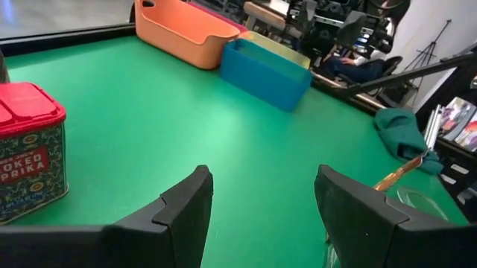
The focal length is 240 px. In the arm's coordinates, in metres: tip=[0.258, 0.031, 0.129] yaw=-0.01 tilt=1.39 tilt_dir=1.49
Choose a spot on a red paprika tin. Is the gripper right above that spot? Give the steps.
Red paprika tin: at (27, 152)
Where the gripper would land: below the picture
Error right in the picture ~ -0.132 m
Error up in the picture ~ 0.041 m
Picture right, in the arm's axes = (cos(yaw), sin(yaw)) = (cos(-0.01), sin(-0.01)) = (1.000, -0.010)
Picture up, in the arm's axes = (-sin(yaw), cos(yaw)) = (0.010, 1.000)
Move = error right * picture right + error up * picture up = -0.132 * (1.000, -0.010) + 0.041 * (0.010, 1.000) = (-0.132, 0.042) m
Goal = tip + move = (0.258, 0.031) + (-0.132, 0.042) = (0.126, 0.073) m
Length of the move = sqrt((-0.132)**2 + 0.042**2) = 0.139 m
Lined up (within 0.02 m)? 0.139 >= 0.02, so no
